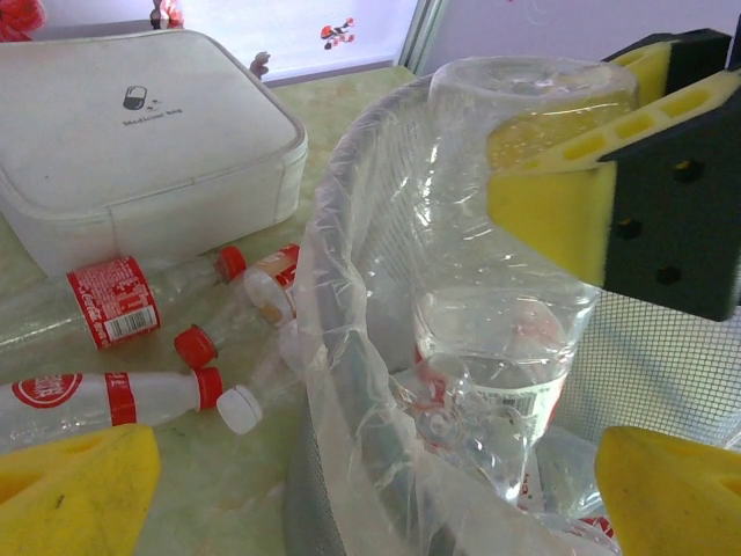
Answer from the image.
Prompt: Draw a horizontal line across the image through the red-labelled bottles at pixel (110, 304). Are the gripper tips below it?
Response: yes

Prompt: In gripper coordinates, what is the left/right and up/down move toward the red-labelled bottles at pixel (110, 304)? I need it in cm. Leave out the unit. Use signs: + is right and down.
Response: -19.0, 10.0

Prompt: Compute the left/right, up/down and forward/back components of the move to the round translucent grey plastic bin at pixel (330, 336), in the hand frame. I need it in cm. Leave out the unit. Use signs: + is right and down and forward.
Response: -1.0, -1.6, 0.8

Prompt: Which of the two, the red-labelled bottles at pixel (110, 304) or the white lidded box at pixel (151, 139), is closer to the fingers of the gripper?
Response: red-labelled bottles

